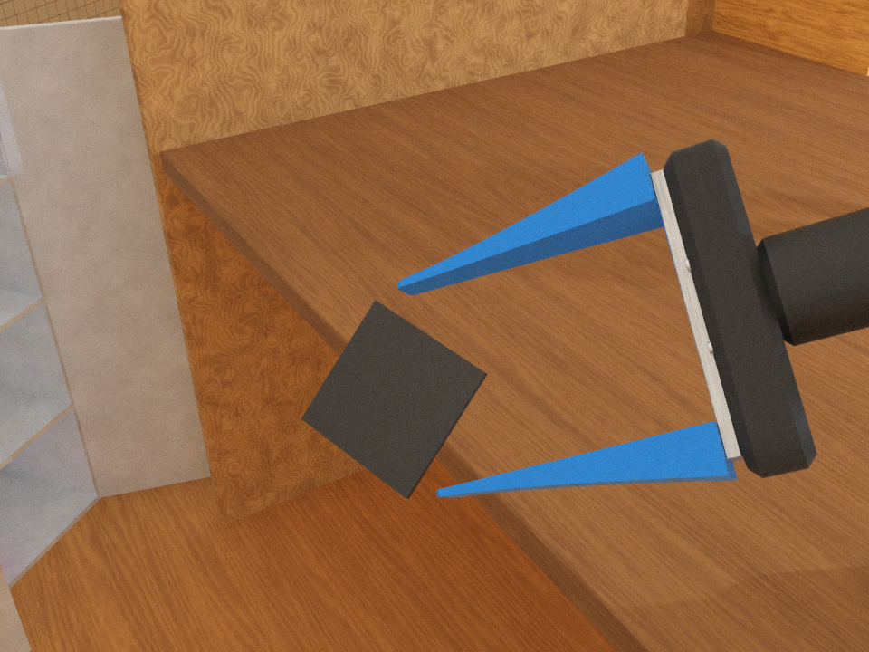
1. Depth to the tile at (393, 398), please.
1.4 ft
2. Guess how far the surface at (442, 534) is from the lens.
5.2 ft
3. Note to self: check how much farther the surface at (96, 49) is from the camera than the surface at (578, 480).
3.1 ft
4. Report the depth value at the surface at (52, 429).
5.3 ft
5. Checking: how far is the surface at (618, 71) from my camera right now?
5.0 ft
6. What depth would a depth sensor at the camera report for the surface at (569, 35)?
5.1 ft
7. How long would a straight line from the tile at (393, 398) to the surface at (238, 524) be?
4.1 ft
